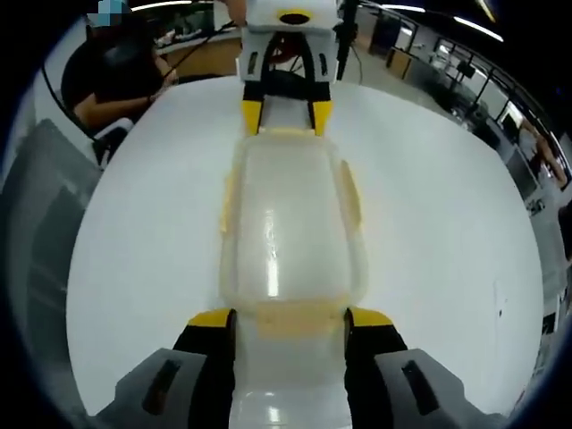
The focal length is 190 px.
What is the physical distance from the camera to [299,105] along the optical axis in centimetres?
25.0

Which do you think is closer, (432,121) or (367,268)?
(367,268)

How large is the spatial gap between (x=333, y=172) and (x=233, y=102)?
7.93 inches

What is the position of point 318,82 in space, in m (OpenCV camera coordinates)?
(0.030, -0.141, 0.155)

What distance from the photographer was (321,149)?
0.647 feet

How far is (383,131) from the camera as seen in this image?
9.46 inches

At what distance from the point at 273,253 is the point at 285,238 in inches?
0.62

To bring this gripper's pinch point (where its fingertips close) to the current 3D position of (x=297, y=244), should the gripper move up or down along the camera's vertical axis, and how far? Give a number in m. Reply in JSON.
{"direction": "up", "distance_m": 0.036}

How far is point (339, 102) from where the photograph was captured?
0.270 m

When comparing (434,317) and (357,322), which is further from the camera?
(434,317)

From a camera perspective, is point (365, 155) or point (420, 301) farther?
point (365, 155)

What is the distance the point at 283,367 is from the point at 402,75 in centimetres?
515.5

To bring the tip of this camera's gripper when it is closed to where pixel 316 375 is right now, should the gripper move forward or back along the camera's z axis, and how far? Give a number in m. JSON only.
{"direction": "back", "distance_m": 0.026}

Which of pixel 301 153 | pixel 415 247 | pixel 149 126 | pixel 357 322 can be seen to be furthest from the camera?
pixel 149 126

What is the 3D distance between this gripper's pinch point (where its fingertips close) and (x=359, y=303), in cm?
4.4

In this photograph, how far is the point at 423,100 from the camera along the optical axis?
236.6 cm

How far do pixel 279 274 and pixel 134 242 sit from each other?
5.57 inches

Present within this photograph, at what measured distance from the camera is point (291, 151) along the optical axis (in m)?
0.191

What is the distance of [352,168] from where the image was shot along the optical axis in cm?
19.3

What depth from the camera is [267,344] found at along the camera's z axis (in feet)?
0.367

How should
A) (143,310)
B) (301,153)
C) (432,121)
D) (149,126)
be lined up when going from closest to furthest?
1. (143,310)
2. (301,153)
3. (149,126)
4. (432,121)

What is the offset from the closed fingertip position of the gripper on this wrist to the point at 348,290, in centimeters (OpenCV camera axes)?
(3.4, -0.2, 0.5)

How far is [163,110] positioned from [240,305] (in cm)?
34.5

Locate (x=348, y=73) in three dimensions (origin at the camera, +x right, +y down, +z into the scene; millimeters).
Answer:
(950, -2349, 2260)

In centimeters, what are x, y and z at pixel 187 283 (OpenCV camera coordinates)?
(-7.9, 5.0, 12.6)

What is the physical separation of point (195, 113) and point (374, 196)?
0.275 meters

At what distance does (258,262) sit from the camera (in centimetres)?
13.8
